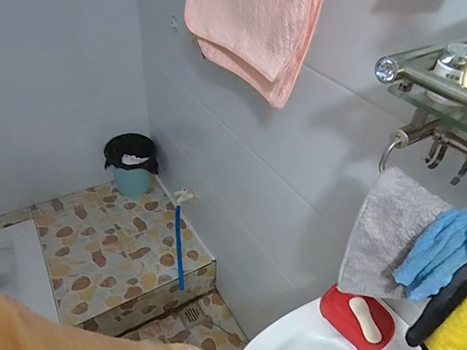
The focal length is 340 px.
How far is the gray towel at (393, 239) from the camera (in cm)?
44.1
